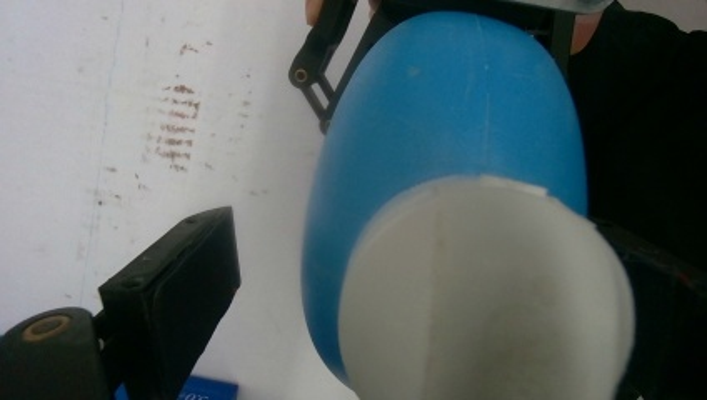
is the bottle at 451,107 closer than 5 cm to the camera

No.

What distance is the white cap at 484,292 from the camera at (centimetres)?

6.1 cm.

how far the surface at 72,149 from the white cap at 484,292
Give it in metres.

I'd say 0.373 m.

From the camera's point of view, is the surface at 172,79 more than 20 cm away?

Yes.

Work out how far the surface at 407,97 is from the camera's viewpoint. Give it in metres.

About 0.081 m from the camera.

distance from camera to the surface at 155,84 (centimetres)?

The camera is 30.6 cm from the surface at 155,84.

